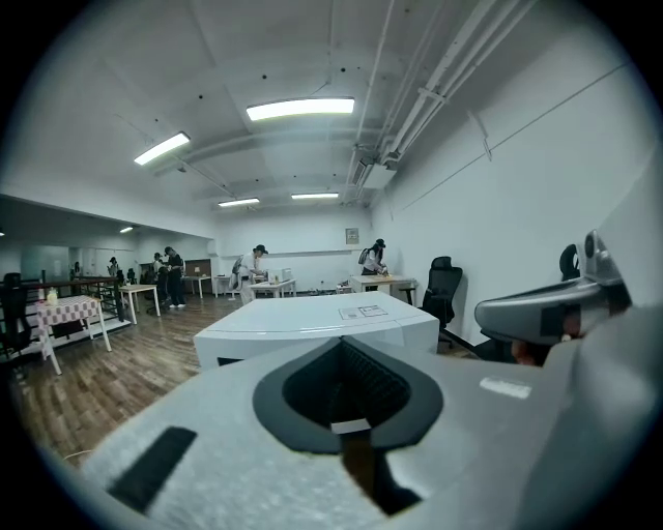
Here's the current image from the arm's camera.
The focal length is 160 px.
### Distance to the spot at pixel (270, 247) exceeds distance to the spot at pixel (336, 163) by how much, in feet?
approx. 5.6 ft

### Distance, the spot at pixel (336, 163) to the spot at pixel (355, 281), in feet?
approx. 8.9 ft

### What's the depth of the spot at pixel (355, 281) in this frame, in feet?
approx. 9.8 ft

